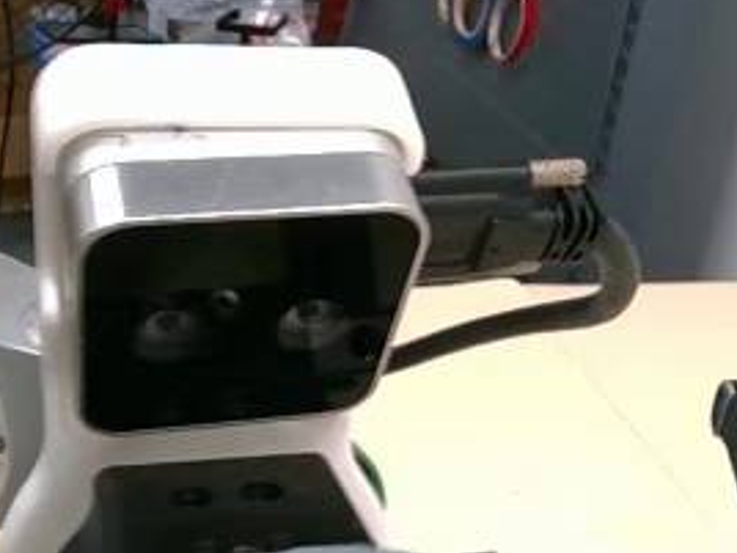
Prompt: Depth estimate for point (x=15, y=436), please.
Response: 9.0 inches.

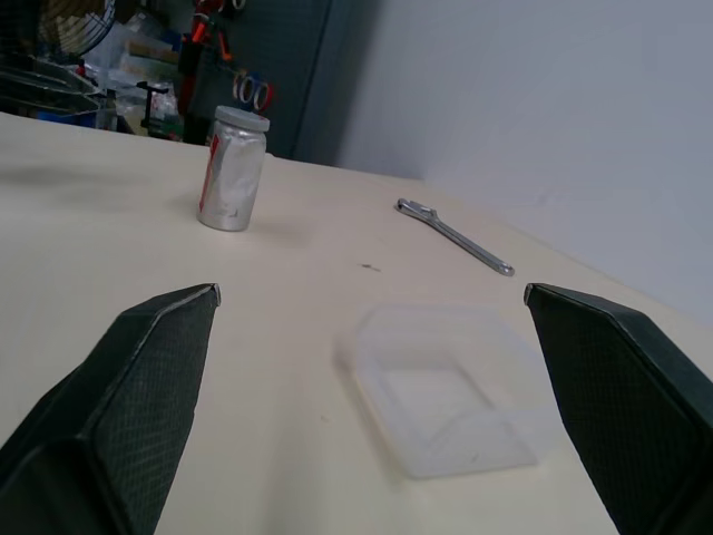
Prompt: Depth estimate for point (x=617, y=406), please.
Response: 2.7 inches.

